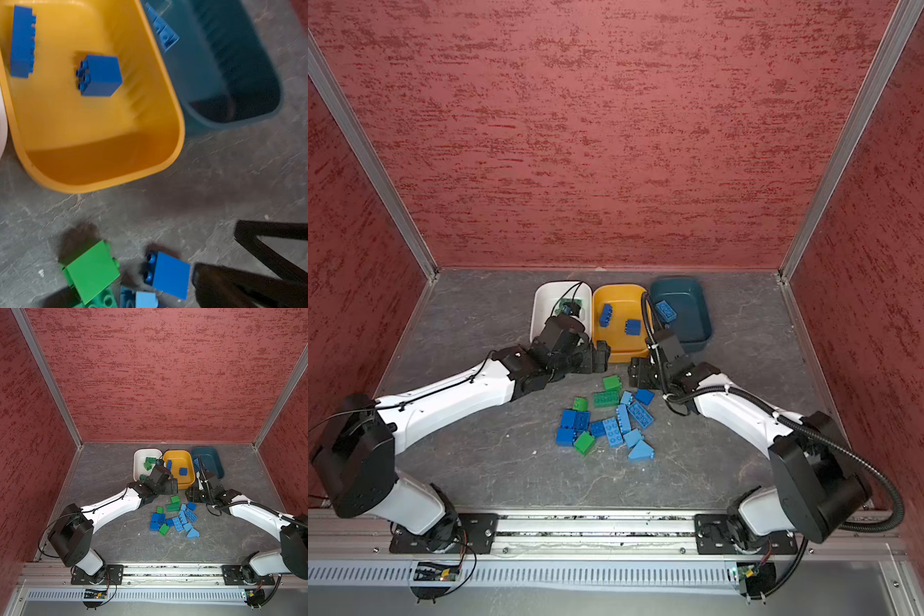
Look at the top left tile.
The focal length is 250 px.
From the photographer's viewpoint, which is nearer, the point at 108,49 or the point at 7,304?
the point at 7,304

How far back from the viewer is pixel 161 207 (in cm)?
29.9

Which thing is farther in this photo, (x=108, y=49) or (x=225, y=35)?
(x=225, y=35)

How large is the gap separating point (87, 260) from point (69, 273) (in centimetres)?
1.8

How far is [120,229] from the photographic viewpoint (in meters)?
0.265

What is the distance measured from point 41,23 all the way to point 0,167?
17.2 cm

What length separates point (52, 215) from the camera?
0.747 feet

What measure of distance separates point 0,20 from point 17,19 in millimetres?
39

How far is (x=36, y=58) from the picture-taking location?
254 mm

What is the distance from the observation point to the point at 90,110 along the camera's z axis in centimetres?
27.7

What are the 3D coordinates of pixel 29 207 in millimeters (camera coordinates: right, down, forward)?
(-118, 48, 217)

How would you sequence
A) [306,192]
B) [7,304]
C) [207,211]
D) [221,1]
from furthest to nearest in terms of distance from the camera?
[306,192]
[221,1]
[207,211]
[7,304]

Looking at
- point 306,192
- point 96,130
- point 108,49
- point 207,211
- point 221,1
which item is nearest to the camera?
point 96,130

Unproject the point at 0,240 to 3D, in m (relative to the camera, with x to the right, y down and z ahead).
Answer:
(-0.135, 0.074, 0.196)

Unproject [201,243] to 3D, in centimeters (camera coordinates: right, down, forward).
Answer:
(4.8, 9.4, 31.6)

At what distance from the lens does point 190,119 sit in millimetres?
273

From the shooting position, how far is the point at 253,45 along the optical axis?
36.6 cm

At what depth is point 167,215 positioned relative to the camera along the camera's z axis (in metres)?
0.300

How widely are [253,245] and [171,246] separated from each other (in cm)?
8.7

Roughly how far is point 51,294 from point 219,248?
198 mm

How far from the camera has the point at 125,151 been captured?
287 mm

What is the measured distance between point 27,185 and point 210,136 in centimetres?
24.9

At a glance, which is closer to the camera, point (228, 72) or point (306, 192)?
point (228, 72)
